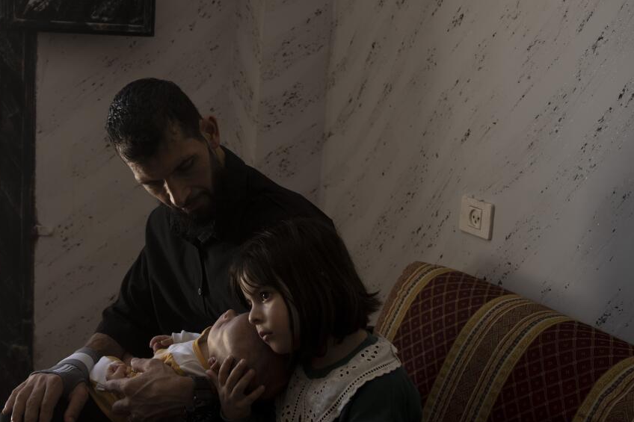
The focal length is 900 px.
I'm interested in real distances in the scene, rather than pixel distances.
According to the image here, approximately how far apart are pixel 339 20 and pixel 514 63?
0.89m

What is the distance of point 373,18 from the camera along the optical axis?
265 cm

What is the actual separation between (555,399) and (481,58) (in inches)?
35.9

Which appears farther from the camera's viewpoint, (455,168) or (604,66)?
(455,168)

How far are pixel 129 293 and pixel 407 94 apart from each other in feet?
3.14

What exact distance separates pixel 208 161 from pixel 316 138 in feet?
3.88

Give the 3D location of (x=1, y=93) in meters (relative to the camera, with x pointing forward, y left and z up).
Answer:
(2.68, 0.96, 0.36)

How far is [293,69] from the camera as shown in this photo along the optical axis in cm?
287

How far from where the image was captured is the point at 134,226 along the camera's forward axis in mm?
2953

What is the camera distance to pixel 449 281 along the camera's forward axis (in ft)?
6.51

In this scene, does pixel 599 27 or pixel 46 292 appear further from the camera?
pixel 46 292

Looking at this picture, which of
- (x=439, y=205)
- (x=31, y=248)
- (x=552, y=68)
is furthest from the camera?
(x=31, y=248)

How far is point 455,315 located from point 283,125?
1198 millimetres

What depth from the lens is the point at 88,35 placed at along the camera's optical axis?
109 inches

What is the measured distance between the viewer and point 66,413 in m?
1.70

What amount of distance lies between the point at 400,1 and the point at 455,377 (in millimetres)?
1153

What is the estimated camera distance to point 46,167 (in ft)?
9.17

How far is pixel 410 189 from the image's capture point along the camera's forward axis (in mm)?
2485

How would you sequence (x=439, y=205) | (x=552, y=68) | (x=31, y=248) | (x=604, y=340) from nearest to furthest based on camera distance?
1. (x=604, y=340)
2. (x=552, y=68)
3. (x=439, y=205)
4. (x=31, y=248)

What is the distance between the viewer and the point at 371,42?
8.73 ft

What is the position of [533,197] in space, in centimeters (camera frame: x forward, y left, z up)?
(204, -48, 3)

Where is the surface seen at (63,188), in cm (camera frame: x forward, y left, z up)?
(283, 81, 7)

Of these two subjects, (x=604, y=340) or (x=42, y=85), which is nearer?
(x=604, y=340)
